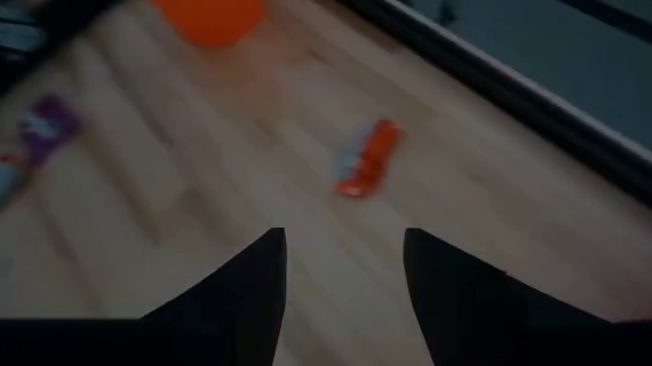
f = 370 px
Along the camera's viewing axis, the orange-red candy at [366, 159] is 32 centimeters out.
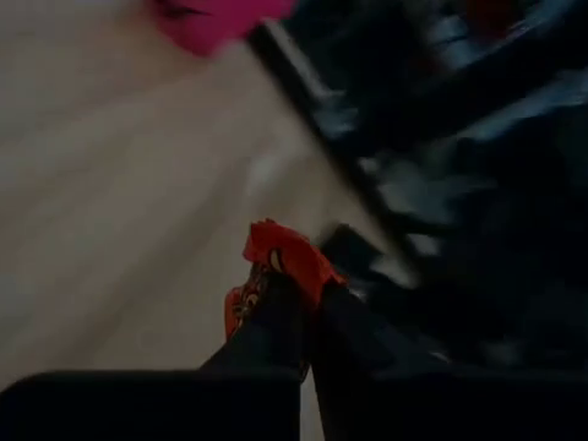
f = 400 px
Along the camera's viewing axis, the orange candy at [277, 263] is 10 centimeters out.
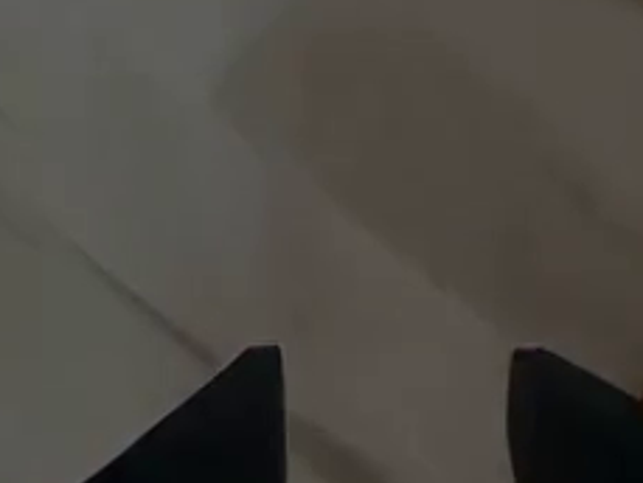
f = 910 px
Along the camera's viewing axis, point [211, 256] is 22 centimeters out.
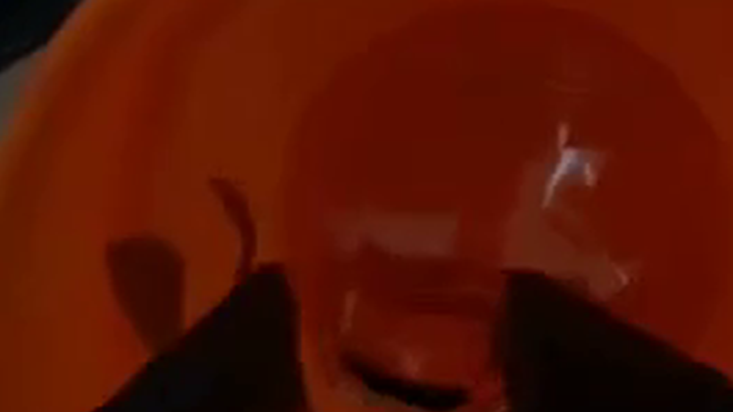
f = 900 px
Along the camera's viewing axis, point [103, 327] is 15 centimeters out.
